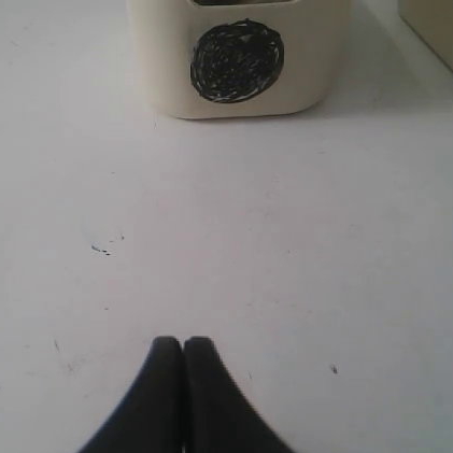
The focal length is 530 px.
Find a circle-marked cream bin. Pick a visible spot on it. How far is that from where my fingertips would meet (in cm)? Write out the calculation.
Where the fingertips would meet: at (182, 375), depth ≈ 12.0 cm
Circle-marked cream bin: at (244, 58), depth ≈ 38.2 cm
Ahead = object depth - fingertip depth = 38.2 - 12.0 = 26.2 cm
Right of the fingertips ≈ 4.9 cm
Down from the fingertips ≈ -15.8 cm
Straight-line distance = √(ahead² + right² + down²) = √(26.2² + 4.9² + (-15.8)²) = 31.0 cm
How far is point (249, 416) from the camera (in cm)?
8.4
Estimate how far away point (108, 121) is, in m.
0.435
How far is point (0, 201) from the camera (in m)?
0.363
